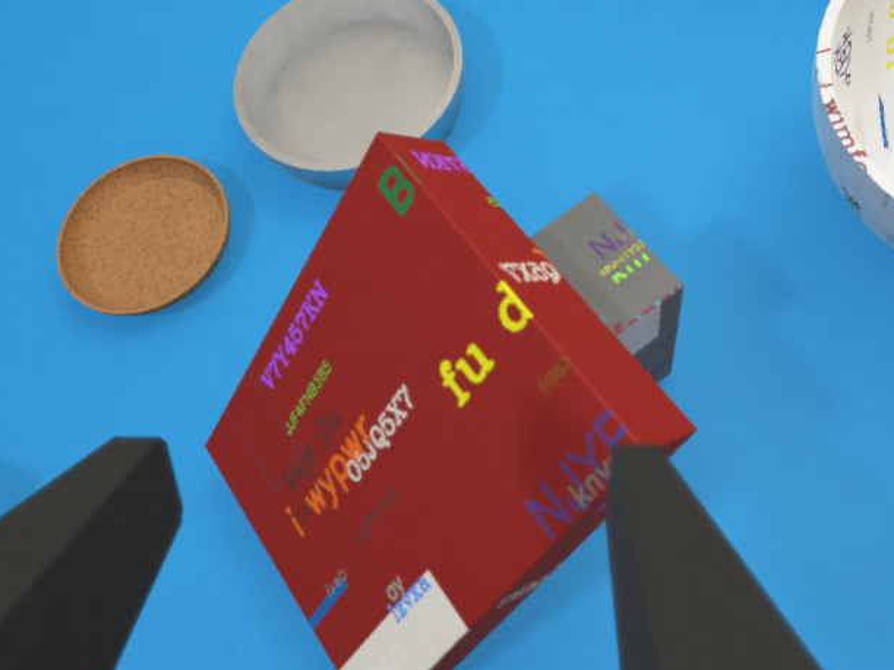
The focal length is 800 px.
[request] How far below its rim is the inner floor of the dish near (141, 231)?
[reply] About 0.009 m
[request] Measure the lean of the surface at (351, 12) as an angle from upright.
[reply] About 14°
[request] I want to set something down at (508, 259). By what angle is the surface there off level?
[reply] About 51°
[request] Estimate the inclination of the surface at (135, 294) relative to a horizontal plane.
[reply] About 0°
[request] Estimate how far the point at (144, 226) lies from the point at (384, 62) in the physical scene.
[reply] About 0.125 m
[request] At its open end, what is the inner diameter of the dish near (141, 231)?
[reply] About 0.071 m
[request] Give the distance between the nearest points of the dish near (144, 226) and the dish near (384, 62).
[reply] About 0.022 m
